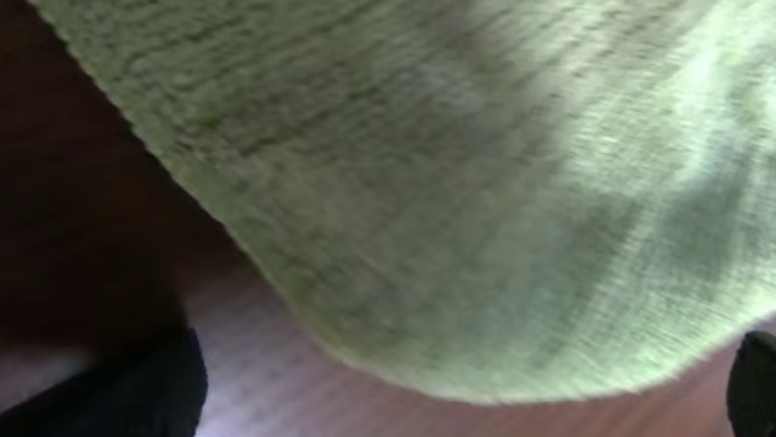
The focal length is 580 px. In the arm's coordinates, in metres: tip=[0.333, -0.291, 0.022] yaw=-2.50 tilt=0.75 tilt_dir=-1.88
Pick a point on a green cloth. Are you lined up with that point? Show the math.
Green cloth: at (514, 64)
Going straight down, the gripper lands at: (440, 349)
Error right in the picture ≈ 0.035 m
Error up in the picture ≈ 0.051 m
Picture right, in the arm's axes = (cos(yaw), sin(yaw)) = (cos(-2.50), sin(-2.50)) = (-0.801, -0.598)
Picture up, in the arm's axes = (-sin(yaw), cos(yaw)) = (0.598, -0.801)
Move = error right × picture right + error up × picture up = 0.035 × (-0.801, -0.598) + 0.051 × (0.598, -0.801) = (0.002, -0.062) m
Target = tip + move = (0.333, -0.291) + (0.002, -0.062) = (0.335, -0.353) m
Length of the move = √(0.002² + (-0.062)²) = 0.062 m
Lined up (within 0.02 m)? 0.062 ≥ 0.02, so no
